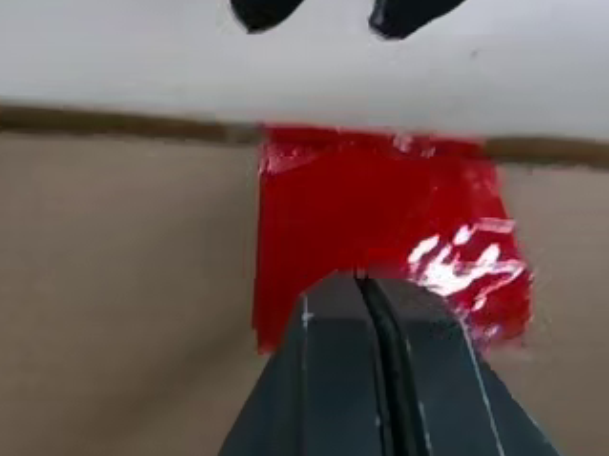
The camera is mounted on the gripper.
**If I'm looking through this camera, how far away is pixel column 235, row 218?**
About 123 millimetres.

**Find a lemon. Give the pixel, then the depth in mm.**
Not in this picture.

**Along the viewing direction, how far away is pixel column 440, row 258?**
About 119 millimetres.

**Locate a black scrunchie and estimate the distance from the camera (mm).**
Black scrunchie not visible.

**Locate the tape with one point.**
column 356, row 220

